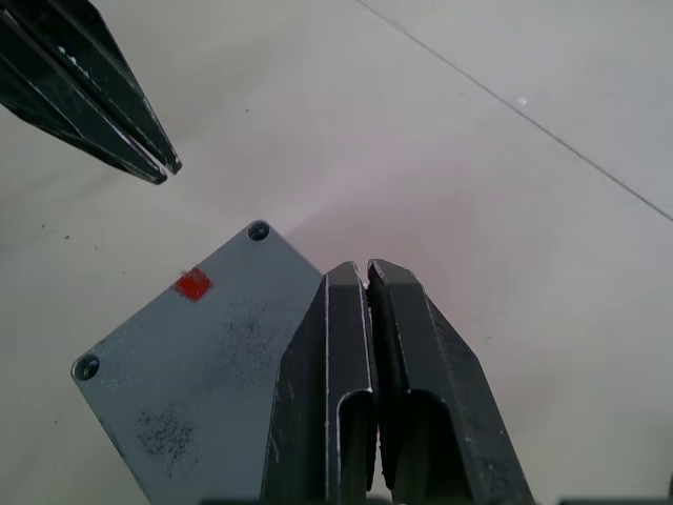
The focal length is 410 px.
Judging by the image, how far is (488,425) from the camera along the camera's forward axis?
0.189 feet

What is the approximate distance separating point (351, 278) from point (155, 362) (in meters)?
0.07

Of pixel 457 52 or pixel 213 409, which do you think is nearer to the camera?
pixel 213 409

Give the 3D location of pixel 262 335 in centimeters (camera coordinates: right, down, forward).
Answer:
(-2.2, 2.6, 12.3)

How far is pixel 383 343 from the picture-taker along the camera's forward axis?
71 millimetres

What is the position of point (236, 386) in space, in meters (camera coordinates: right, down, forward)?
(-0.028, 0.039, 0.116)

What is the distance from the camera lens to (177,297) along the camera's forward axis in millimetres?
132

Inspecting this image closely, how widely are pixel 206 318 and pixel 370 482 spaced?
0.08m

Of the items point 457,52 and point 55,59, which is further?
point 457,52

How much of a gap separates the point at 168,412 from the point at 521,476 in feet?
0.30

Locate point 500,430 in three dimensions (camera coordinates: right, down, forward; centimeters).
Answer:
(2.3, 2.6, 5.8)

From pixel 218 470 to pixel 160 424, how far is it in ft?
0.07

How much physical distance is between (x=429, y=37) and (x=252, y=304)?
253mm

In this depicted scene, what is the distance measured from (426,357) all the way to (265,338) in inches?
2.72

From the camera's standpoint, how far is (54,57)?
0.10 metres

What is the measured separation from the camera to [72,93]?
0.323 feet

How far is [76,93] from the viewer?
9.9 centimetres

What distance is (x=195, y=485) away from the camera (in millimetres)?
103

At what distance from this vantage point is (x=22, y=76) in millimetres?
96

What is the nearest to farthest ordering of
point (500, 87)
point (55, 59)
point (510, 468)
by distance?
1. point (510, 468)
2. point (55, 59)
3. point (500, 87)

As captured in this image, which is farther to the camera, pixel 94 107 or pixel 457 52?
pixel 457 52

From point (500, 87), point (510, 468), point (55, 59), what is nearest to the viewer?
point (510, 468)

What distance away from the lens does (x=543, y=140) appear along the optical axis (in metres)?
0.24
